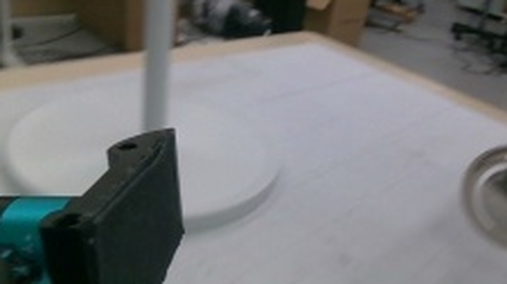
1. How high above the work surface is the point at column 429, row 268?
about 0mm
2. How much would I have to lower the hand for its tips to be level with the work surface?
about 161mm
